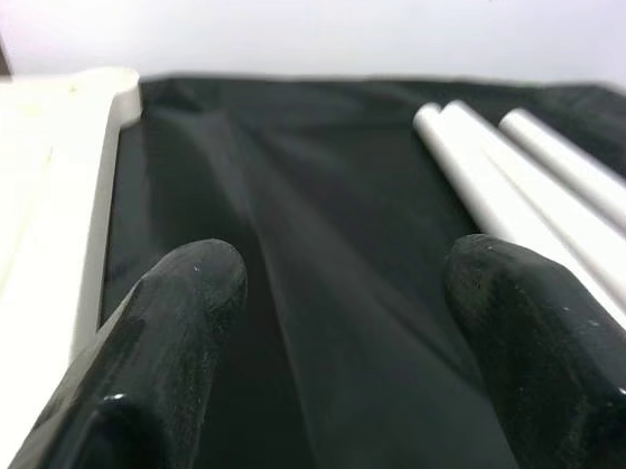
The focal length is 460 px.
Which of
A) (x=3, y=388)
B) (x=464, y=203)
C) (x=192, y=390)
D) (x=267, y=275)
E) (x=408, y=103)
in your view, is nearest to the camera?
(x=192, y=390)

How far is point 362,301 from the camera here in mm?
242

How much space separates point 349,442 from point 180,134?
0.29 meters

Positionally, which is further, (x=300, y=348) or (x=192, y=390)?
(x=300, y=348)

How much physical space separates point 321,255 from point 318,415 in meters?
0.10

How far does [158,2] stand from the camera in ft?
1.39

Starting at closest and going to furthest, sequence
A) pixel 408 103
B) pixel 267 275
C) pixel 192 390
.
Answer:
pixel 192 390 → pixel 267 275 → pixel 408 103

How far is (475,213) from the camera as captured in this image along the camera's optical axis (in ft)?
1.02

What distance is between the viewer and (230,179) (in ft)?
1.08

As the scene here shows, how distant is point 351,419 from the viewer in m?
0.18

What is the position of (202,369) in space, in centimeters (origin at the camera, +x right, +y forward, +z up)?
(-1.7, 7.1, -2.1)

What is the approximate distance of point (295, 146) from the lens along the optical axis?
1.222 ft

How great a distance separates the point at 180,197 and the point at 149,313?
0.26 metres

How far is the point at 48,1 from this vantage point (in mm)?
404

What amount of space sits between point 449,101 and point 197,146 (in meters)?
0.26

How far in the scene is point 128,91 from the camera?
0.40 m

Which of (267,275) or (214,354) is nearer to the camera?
(214,354)

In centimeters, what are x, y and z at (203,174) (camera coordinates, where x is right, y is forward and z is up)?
(-8.1, 33.6, 4.5)

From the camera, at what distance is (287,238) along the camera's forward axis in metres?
0.28

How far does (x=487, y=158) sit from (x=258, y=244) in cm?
19.4

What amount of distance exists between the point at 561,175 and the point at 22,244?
14.02 inches

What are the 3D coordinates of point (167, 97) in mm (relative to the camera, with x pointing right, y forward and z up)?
(-139, 430, 130)

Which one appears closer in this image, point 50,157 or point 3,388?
point 3,388
